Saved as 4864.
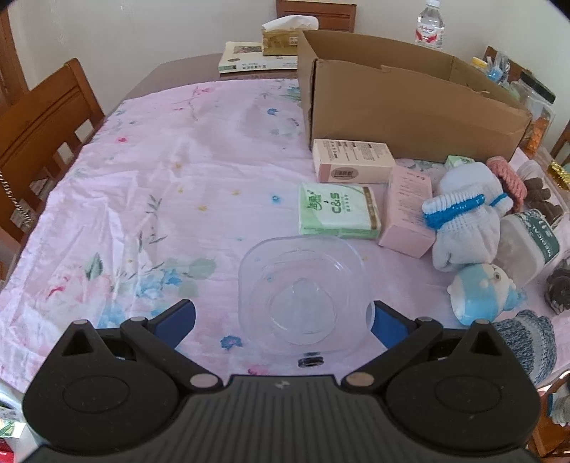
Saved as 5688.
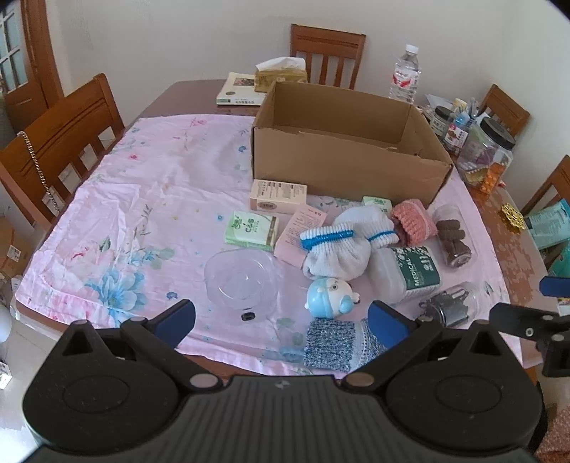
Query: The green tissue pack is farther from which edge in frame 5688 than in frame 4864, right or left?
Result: Right
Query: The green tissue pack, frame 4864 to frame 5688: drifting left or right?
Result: Left
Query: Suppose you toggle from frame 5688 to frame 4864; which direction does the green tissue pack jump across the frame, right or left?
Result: Right
